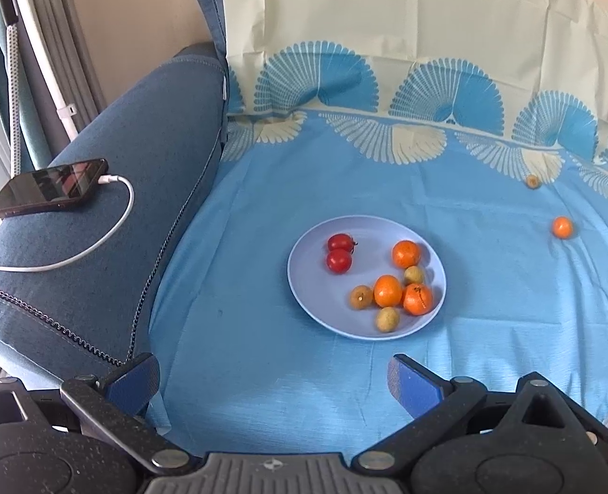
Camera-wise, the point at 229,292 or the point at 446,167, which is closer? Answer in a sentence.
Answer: The nearer to the camera, of the point at 229,292 and the point at 446,167, is the point at 229,292.
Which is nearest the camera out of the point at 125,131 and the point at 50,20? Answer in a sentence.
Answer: Comparing the point at 125,131 with the point at 50,20, the nearer to the camera is the point at 125,131.
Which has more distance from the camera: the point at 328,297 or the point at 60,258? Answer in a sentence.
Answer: Of the two, the point at 60,258 and the point at 328,297, the farther is the point at 328,297.
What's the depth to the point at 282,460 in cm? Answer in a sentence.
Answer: The distance from the camera to the point at 282,460 is 5.8cm.
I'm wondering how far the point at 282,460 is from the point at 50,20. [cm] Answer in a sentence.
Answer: Measured point to point, the point at 50,20 and the point at 282,460 are 106.1cm apart.
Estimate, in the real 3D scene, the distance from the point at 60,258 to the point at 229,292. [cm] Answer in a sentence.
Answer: The estimated distance from the point at 229,292 to the point at 60,258 is 21.1cm.
